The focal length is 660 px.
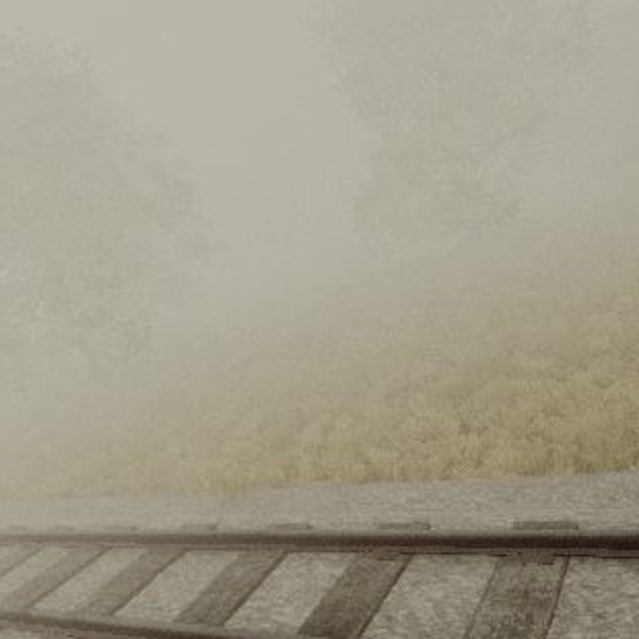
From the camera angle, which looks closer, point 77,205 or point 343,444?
point 343,444

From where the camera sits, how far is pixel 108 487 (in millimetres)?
12236

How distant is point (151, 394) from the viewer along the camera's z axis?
1907cm

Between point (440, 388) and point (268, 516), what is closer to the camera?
point (268, 516)

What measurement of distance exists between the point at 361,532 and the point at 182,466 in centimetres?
486

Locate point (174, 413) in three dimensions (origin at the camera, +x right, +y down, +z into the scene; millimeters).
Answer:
(-3496, 2324, 15720)

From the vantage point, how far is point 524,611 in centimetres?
455

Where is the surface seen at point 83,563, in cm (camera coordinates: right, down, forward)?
(-282, 294, 762)

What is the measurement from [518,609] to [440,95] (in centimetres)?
2730

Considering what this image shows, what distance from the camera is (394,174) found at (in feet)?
110

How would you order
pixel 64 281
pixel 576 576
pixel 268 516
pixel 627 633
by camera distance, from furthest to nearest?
pixel 64 281
pixel 268 516
pixel 576 576
pixel 627 633

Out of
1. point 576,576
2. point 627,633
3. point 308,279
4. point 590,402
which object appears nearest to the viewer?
point 627,633

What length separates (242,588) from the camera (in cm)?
600

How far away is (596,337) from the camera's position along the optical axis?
37.7 ft

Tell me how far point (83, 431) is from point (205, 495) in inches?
341

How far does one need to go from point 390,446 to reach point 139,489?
4.57 metres

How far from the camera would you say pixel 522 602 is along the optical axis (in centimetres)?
465

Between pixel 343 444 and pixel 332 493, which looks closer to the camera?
pixel 332 493

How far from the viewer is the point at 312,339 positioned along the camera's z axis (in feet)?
67.1

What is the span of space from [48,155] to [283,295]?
17.3 meters

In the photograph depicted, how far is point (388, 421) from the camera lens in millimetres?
9935
